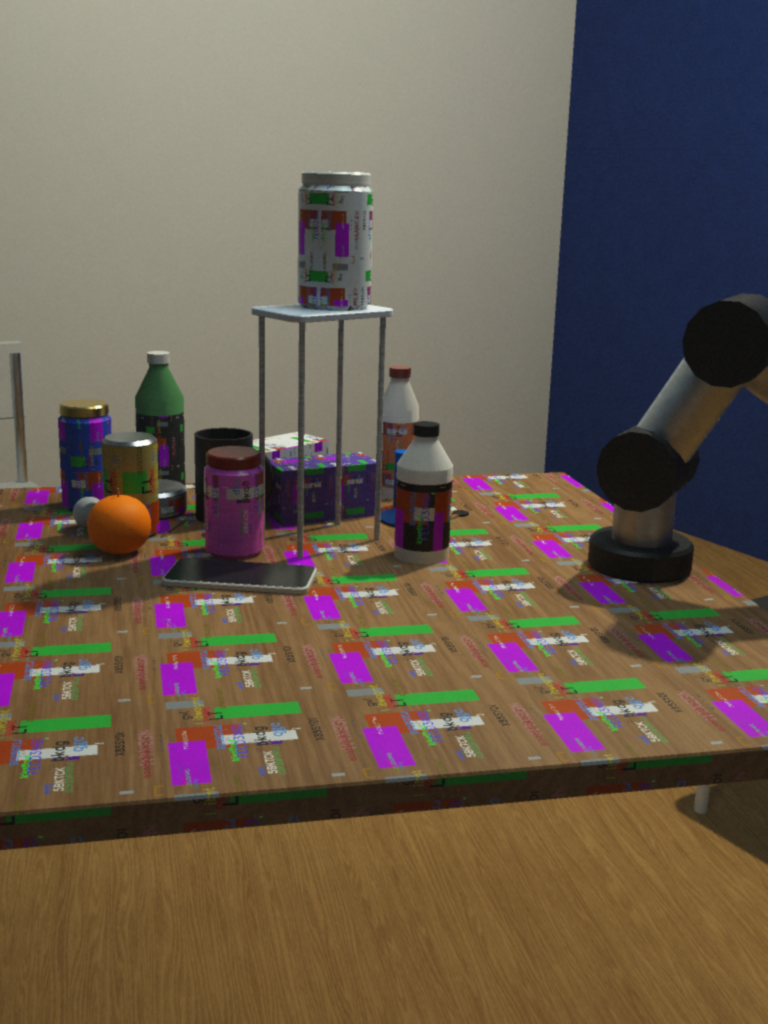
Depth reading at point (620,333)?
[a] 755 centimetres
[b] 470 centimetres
b
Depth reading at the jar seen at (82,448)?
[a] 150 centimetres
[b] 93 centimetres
a
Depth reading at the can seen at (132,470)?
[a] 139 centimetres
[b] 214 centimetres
a
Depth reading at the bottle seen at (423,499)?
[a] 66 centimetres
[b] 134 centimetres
b
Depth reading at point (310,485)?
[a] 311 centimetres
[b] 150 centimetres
b
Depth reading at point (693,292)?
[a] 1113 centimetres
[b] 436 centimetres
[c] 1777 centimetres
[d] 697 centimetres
b
